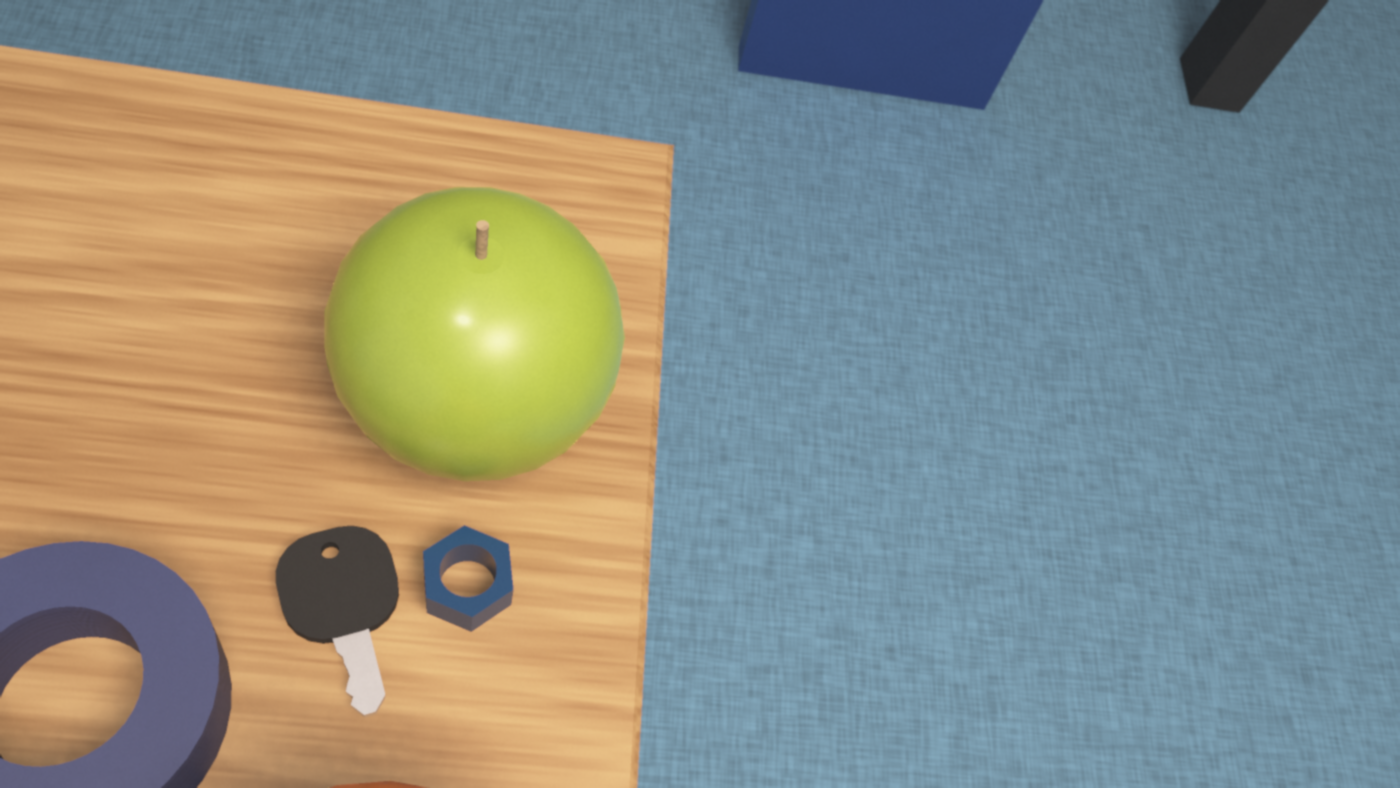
From the camera's viewpoint, the closer of the spot at pixel (447, 624) and the spot at pixel (301, 221) is the spot at pixel (447, 624).
The actual distance between the spot at pixel (485, 491) and the key @ (341, 601) is close to 0.043 m.
From where the picture was taken, the key @ (341, 601) is about 0.281 m away.
From the viewpoint of this photo, the nut @ (463, 551) is 0.288 m away.
